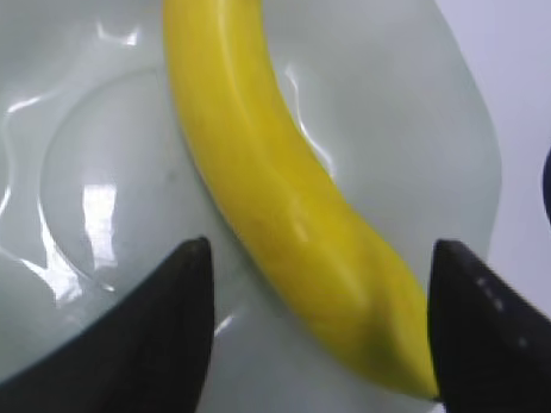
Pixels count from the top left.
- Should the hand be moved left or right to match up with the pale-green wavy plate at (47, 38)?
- Left
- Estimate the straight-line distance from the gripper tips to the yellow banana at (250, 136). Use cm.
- 8.2 centimeters
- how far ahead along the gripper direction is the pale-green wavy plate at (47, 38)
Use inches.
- 4.4 inches
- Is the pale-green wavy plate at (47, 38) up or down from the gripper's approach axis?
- Up
